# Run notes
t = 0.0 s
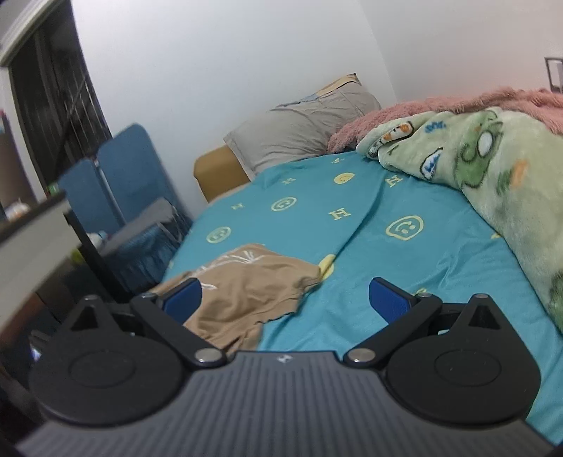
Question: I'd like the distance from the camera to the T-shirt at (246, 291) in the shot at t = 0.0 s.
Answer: The T-shirt at (246, 291) in the shot at t = 0.0 s sits about 384 millimeters away.

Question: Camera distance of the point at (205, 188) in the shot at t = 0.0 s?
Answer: I'd say 1192 millimeters.

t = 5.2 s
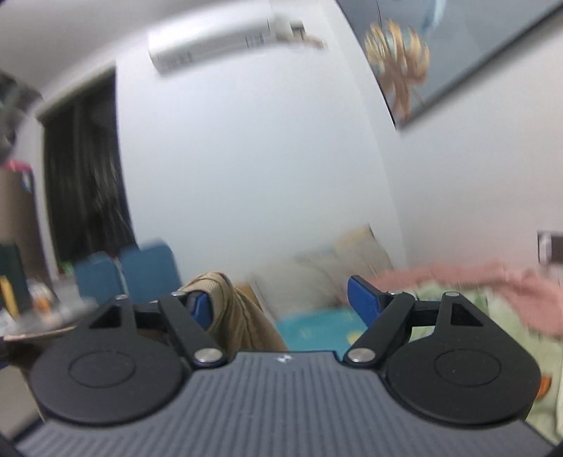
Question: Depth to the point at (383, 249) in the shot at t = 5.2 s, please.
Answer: Depth: 1311 millimeters.

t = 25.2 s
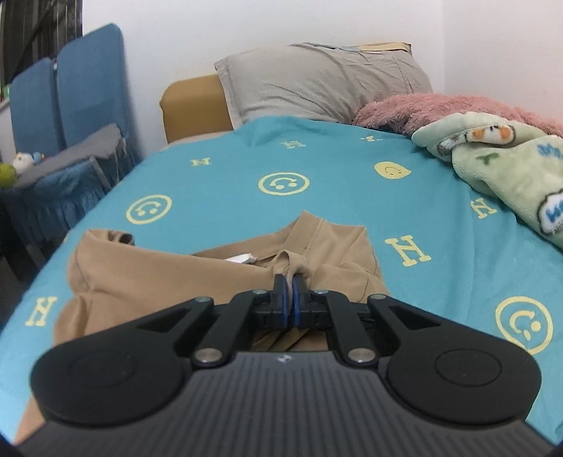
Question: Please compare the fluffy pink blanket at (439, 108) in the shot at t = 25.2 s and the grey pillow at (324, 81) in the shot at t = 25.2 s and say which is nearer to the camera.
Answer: I'd say the fluffy pink blanket.

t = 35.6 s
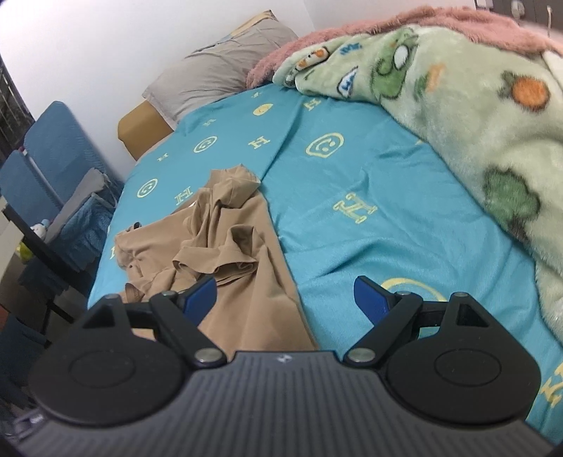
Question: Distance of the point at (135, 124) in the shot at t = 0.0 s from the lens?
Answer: The camera is 1177 millimeters from the point at (135, 124) in the shot at t = 0.0 s.

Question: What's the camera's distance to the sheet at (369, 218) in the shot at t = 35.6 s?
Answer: 314 millimeters, roughly.

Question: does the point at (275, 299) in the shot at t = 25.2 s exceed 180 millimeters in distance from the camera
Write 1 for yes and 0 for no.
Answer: 0

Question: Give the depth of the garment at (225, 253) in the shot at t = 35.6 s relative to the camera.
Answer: Maybe 263 millimeters.

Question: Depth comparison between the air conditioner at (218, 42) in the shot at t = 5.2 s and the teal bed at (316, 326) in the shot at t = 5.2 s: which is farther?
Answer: The air conditioner lies farther out.

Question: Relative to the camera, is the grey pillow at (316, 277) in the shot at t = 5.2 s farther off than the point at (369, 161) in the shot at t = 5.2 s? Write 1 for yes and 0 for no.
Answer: 0

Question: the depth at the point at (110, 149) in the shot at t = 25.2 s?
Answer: Roughly 689 millimeters.

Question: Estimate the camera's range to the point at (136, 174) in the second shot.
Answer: It's roughly 1391 millimeters from the lens.

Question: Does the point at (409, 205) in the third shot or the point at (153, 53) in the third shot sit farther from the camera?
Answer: The point at (153, 53) in the third shot is the farther one.

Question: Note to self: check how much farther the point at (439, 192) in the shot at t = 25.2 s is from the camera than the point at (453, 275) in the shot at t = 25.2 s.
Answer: 142 millimeters farther.

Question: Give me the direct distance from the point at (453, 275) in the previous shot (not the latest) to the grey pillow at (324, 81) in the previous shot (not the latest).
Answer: About 645 millimeters, straight-line.

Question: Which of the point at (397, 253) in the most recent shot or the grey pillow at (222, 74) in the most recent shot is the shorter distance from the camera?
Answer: The point at (397, 253) in the most recent shot, I think.

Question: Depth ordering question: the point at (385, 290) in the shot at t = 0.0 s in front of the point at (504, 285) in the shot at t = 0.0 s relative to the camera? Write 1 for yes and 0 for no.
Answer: 1

